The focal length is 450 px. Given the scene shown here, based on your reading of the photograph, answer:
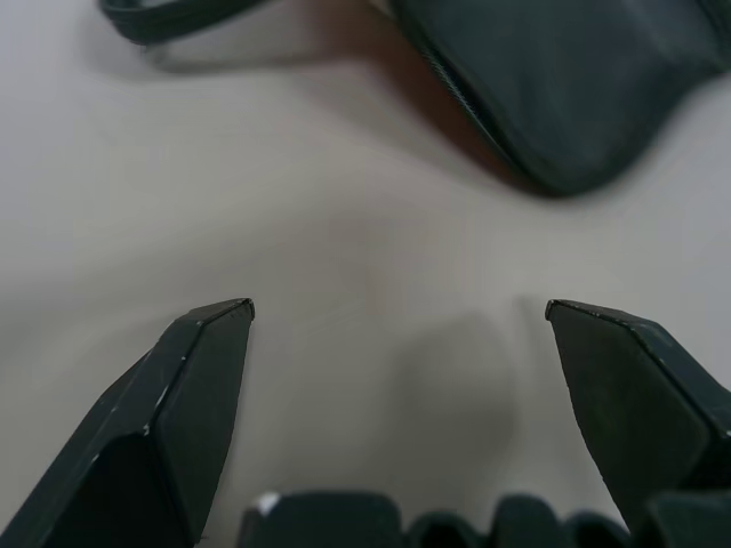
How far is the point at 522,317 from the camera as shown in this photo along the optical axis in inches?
4.65

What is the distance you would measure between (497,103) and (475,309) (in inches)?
2.58

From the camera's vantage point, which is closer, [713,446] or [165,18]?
[713,446]

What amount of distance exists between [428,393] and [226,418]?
0.157 feet

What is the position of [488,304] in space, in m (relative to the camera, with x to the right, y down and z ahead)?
(0.032, 0.007, 0.119)

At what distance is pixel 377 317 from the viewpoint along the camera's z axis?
11.5 cm

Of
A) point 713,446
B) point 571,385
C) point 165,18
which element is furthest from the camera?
point 165,18

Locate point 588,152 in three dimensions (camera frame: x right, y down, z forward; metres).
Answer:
(0.073, -0.041, 0.146)

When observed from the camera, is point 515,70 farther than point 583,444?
Yes

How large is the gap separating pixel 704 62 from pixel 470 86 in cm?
10.8

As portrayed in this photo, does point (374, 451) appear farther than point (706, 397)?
Yes

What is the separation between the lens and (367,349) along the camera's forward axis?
111mm

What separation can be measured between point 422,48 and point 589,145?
64mm

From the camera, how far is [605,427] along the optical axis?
3.10 inches

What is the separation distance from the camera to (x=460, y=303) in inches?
4.63

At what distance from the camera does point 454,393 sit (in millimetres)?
108

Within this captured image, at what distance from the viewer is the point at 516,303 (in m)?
0.12

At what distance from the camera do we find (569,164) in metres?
0.14

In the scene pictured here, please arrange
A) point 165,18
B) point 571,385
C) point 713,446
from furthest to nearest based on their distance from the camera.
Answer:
point 165,18 > point 571,385 > point 713,446

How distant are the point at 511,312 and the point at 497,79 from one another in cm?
7.3

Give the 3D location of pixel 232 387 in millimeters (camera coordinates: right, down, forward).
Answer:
(-25, 21, 85)

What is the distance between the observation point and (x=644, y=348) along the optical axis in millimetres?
70
